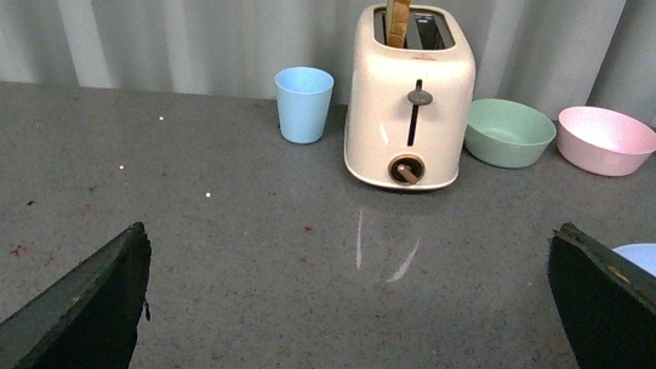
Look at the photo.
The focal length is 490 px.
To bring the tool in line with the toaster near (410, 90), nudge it right.
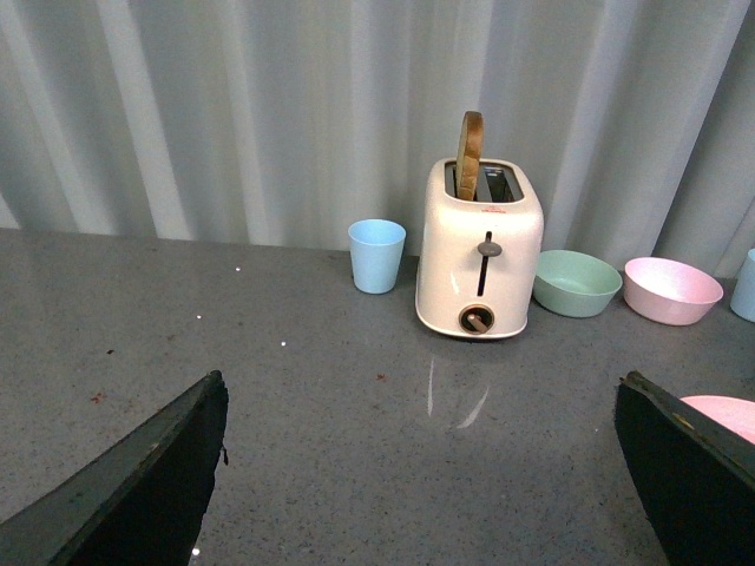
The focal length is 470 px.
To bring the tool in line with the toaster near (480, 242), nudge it right.
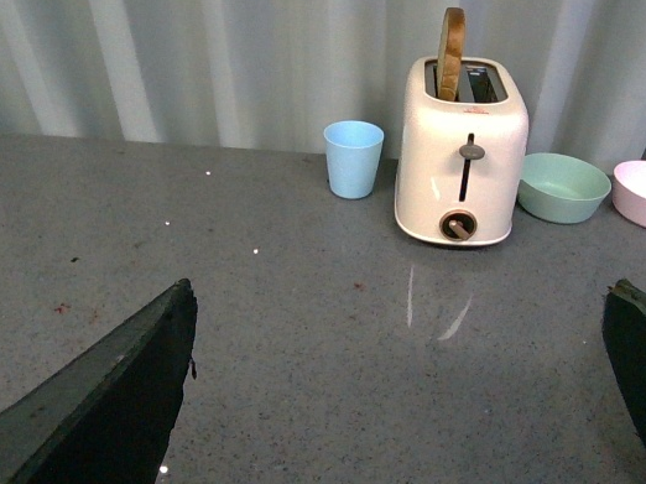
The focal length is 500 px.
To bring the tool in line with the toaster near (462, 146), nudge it right.
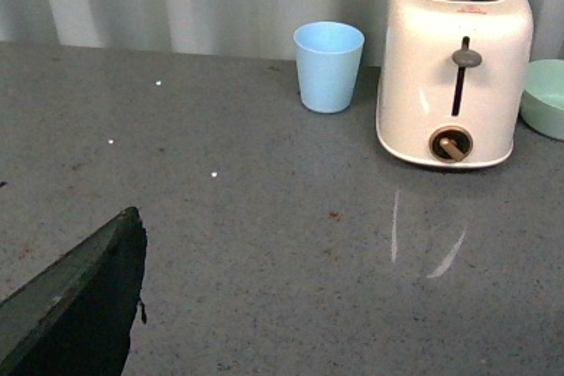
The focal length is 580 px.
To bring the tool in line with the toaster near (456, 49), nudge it right.
